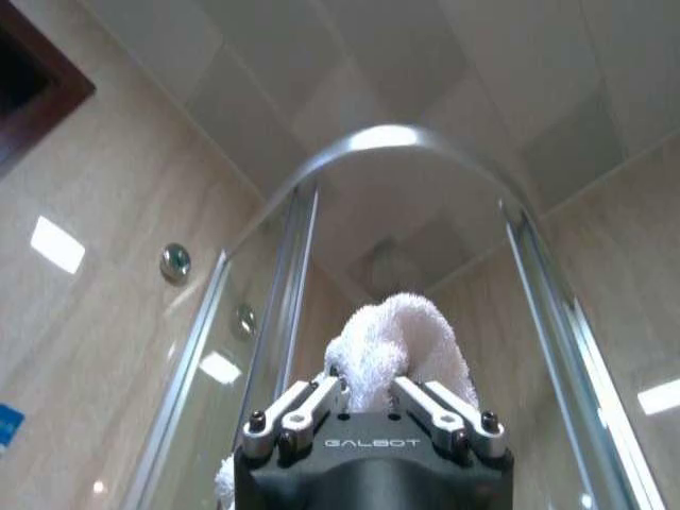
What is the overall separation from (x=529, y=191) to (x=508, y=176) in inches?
20.85

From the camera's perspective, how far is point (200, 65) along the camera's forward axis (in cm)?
123.6

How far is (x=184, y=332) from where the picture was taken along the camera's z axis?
3.376 feet

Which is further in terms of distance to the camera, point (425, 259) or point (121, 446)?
point (425, 259)

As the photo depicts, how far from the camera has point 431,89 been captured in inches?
47.11

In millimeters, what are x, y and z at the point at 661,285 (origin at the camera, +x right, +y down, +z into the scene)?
(894, 43, 965)

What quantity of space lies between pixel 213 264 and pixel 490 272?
1.07 meters

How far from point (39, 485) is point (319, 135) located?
1083 mm

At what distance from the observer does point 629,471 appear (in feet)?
1.83

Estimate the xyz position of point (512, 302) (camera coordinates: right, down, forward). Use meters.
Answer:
(0.626, 0.105, 1.270)

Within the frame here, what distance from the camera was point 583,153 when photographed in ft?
4.01

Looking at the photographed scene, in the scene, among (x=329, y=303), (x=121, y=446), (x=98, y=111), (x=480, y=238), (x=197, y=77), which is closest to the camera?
(x=121, y=446)

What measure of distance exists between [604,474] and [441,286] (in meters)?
1.06

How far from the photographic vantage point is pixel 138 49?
122.2cm

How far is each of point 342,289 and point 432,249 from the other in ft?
1.52

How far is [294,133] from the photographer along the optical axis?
1.34 meters

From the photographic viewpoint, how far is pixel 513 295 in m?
1.28

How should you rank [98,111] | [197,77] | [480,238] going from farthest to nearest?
[480,238], [197,77], [98,111]

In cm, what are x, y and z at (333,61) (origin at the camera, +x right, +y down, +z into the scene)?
(-3.3, -52.4, 118.5)

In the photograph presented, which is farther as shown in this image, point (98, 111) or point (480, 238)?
point (480, 238)

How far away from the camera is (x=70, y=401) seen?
2.534ft

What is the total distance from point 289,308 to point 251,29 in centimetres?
81.6
